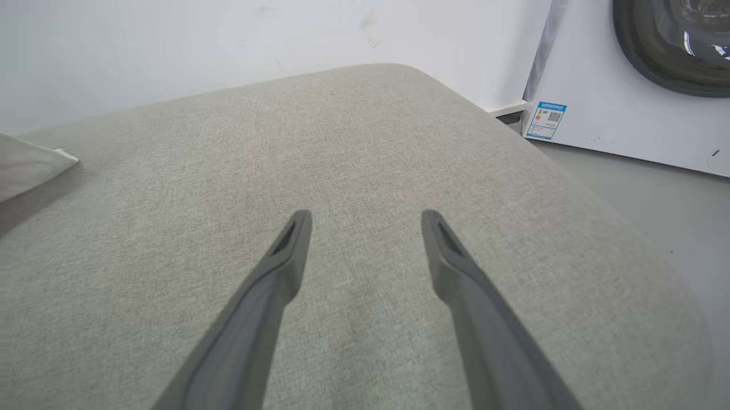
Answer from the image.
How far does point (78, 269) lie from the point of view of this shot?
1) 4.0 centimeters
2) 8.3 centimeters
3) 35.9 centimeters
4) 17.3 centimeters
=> 4
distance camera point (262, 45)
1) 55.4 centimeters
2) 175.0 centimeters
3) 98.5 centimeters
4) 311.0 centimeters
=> 1
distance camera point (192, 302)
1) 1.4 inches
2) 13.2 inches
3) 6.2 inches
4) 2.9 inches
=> 3
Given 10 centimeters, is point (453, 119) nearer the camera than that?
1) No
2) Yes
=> 1
